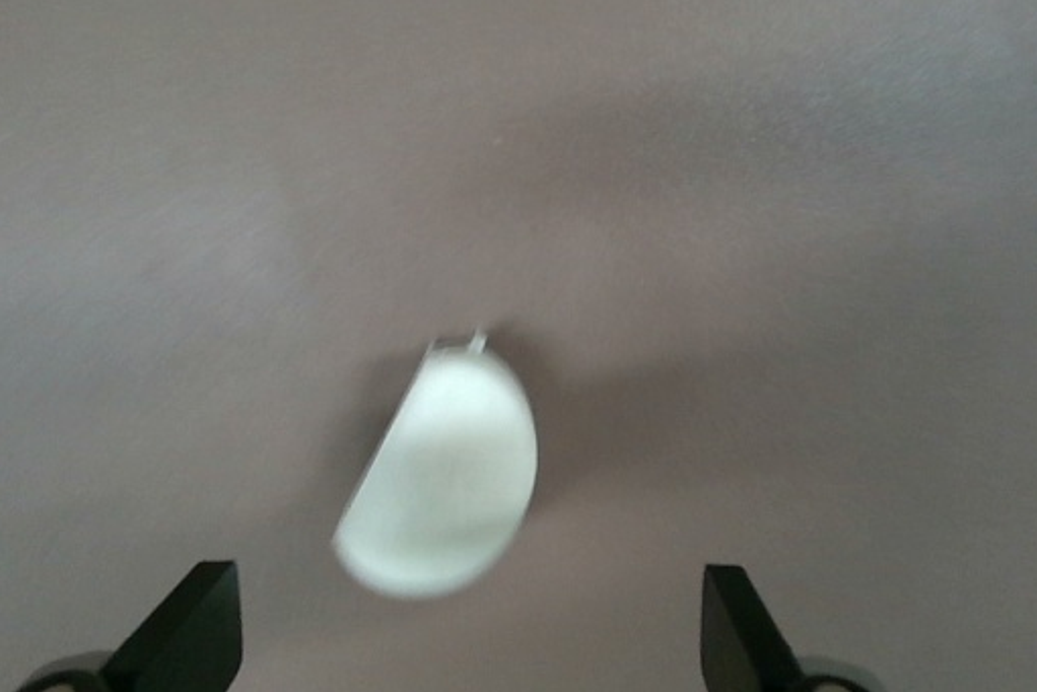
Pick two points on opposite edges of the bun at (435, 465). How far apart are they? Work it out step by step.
Real size ≈ 4.0 cm
Endpoints: (383, 438), (525, 512)
Size in pixels = √((525 − 383)² + (512 − 438)²) = 160 px
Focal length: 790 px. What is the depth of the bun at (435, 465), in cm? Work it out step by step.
Distance = focal length × real size / size in pixels = 790 × 4.0 / 160 = 19.8 cm
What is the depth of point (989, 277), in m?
0.227
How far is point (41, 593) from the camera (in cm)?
22.9
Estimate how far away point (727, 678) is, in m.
0.130
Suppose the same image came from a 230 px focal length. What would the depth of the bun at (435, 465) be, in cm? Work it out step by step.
Distance = focal length × real size / size in pixels = 230 × 4.0 / 160 = 5.8 cm
